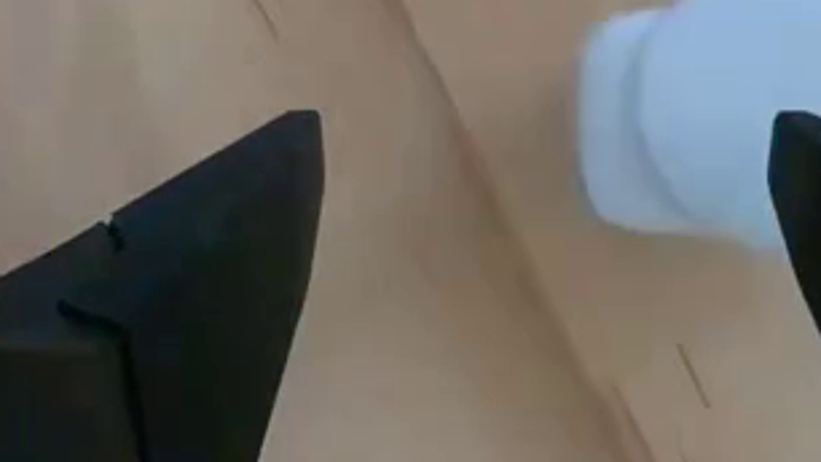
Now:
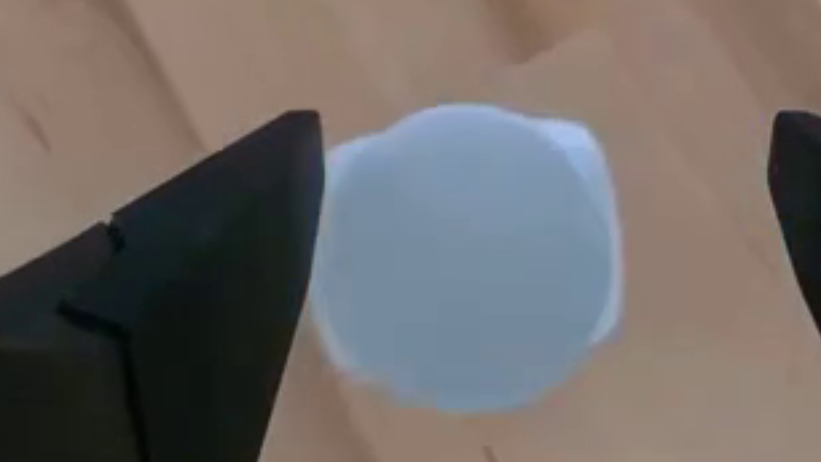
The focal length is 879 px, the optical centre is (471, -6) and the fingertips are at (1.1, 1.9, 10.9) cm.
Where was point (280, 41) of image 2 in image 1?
out of view
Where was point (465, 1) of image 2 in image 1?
out of view
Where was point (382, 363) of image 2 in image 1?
[711, 201]
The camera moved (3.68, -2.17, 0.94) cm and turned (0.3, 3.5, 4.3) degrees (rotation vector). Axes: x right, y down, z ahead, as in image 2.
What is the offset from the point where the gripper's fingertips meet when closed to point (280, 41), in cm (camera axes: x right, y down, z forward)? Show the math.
Same point in image 1: out of view, so can't triangulate
Estimated depth ≈ 20.4 cm
Right of the camera = (x - centre x) × depth / focal length = (280 - 471) × 20.4 / 879 = -4.4 cm
Down from the camera = (y - centre y) × depth / focal length = (41 - (-6)) × 20.4 / 879 = 1.1 cm
From the fingertips = (right, down, depth) - fingertips = (-4.4, 1.1, 20.4) - (1.1, 1.9, 10.9) = (-5.5, -0.8, 9.5) cm
Would the fingertips close on that exact spot? no
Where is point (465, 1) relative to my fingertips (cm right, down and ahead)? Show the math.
Same point in image 1: out of view, so can't triangulate
Estimated depth ≈ 20.6 cm
Right of the camera = (x - centre x) × depth / focal length = (465 - 471) × 20.6 / 879 = -0.1 cm
Down from the camera = (y - centre y) × depth / focal length = (1 - (-6)) × 20.6 / 879 = 0.2 cm
From the fingertips = (right, down, depth) - fingertips = (-0.1, 0.2, 20.6) - (1.1, 1.9, 10.9) = (-1.2, -1.7, 9.7) cm
Would the fingertips close on that exact spot? no
